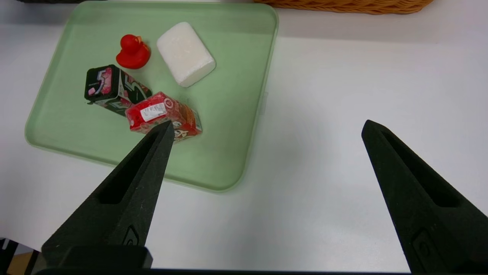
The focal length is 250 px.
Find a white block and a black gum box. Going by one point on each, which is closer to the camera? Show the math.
White block: pixel (188, 59), depth ≈ 33.7 cm
Black gum box: pixel (114, 91), depth ≈ 29.2 cm
Depths: 29.2 < 33.7
Closer to the camera: black gum box
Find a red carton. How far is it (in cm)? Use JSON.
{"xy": [158, 109], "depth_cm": 25.1}
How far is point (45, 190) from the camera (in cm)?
37.7
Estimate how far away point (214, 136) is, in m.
0.332
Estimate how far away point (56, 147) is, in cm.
38.9
